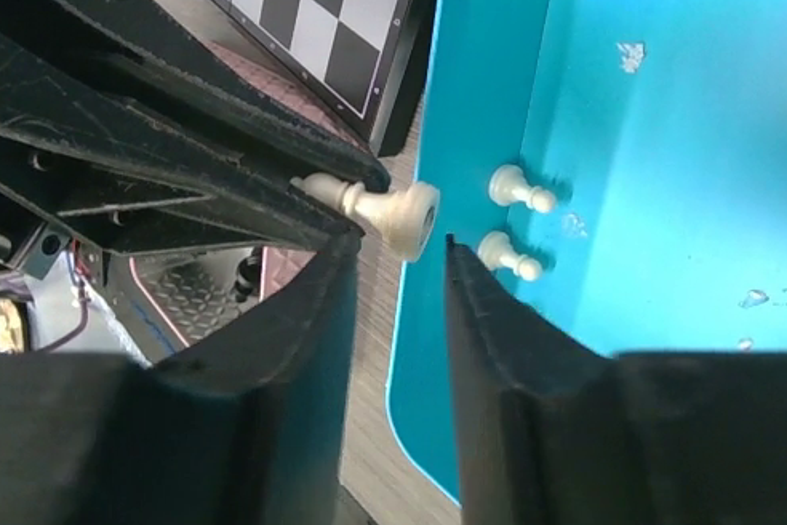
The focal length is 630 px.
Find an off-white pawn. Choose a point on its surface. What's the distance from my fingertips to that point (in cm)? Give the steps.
Where the fingertips would meet: at (398, 252), depth ~ 14.9 cm
Off-white pawn: at (495, 250), depth ~ 23.9 cm
Forward = object depth - fingertip depth = 23.9 - 14.9 = 9.0 cm
Right of the fingertips ~ 3.5 cm
Down from the fingertips ~ 1.0 cm
Total distance = sqrt(forward**2 + right**2 + down**2) = sqrt(9.0**2 + 3.5**2 + 1.0**2) = 9.7 cm
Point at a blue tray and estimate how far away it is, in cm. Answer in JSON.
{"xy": [733, 178], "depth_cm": 18.3}
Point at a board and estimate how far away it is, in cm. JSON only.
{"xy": [341, 16], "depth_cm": 28.0}
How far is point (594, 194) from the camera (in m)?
0.218
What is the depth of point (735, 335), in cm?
19.0
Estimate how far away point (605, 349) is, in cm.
22.5
